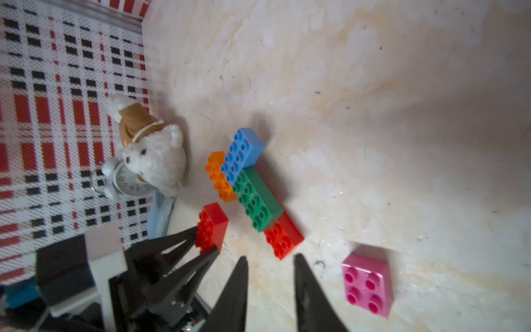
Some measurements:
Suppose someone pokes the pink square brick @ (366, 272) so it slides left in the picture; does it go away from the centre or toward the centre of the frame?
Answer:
Toward the centre.
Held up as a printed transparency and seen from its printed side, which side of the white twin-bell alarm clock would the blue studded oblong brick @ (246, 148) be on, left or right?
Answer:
Right.
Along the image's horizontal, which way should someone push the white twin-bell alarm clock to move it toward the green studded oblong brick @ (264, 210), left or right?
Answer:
Right.
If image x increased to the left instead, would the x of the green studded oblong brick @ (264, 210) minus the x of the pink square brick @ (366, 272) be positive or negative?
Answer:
Positive.
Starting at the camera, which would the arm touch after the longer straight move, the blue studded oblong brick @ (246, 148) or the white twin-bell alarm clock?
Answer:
The white twin-bell alarm clock.
